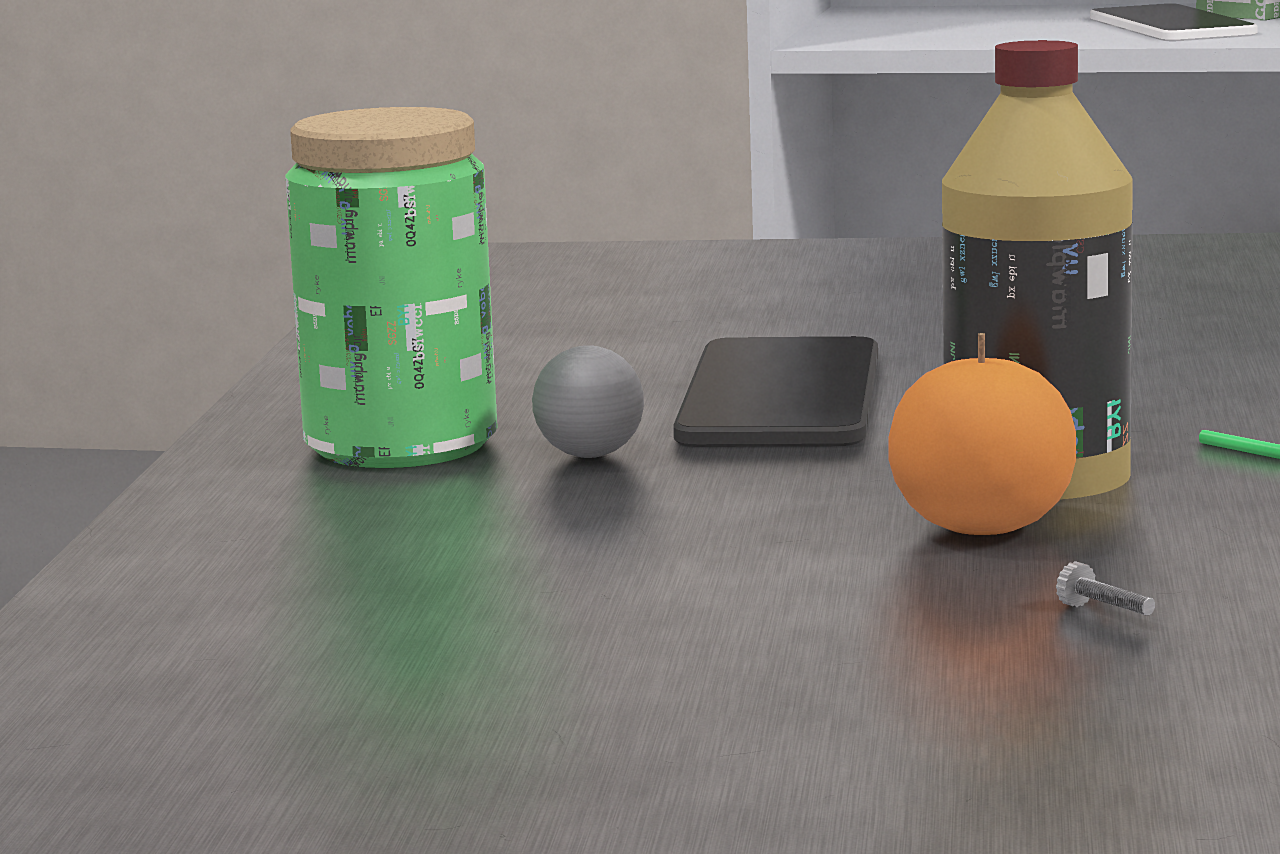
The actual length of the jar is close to 14.2 cm.
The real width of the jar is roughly 7.6 cm.
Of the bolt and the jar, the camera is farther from the jar.
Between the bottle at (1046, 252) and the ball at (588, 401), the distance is 19.1 cm.
